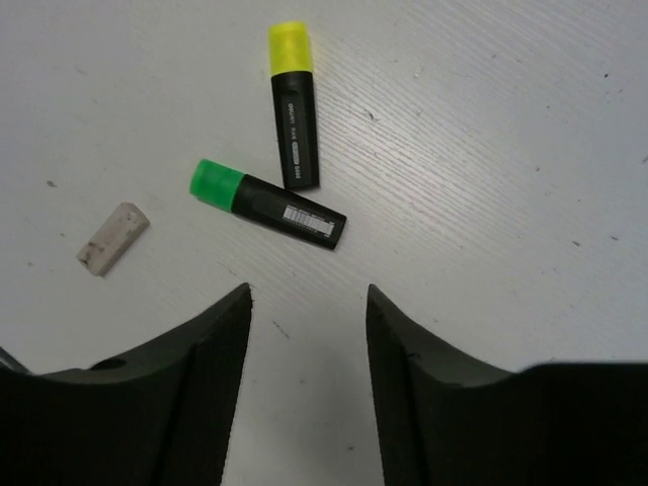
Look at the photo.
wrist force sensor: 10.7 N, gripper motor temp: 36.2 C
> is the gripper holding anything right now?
No, it's empty.
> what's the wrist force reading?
10.7 N
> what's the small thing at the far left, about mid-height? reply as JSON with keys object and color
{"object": "small worn block, looks like an eraser", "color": "off-white"}
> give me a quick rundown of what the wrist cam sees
Two highlighters with black bodies, one with a yellow cap and one with a green cap, lie on a pale surface with a worn, off-white eraser-like block to their left. Small dark specks are scattered over the surface. The dark gripper fingers show at the bottom, with nothing between them.
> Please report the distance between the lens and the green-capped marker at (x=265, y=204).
0.256 meters
